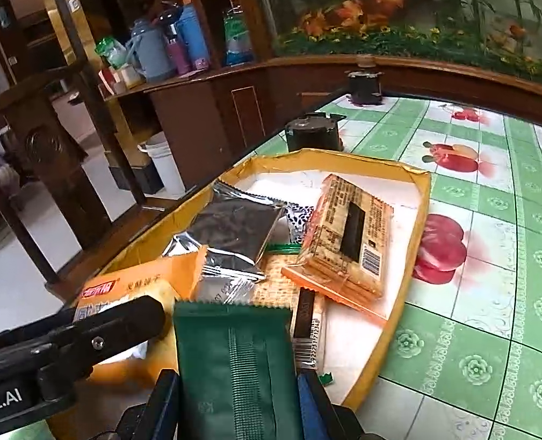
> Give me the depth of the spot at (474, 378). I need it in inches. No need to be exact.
6
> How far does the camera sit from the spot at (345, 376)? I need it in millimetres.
165
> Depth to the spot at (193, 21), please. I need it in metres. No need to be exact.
1.36
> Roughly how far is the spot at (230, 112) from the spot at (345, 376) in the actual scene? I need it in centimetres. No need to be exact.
143
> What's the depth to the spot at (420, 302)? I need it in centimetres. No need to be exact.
20
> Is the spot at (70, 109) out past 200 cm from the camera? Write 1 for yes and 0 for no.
1
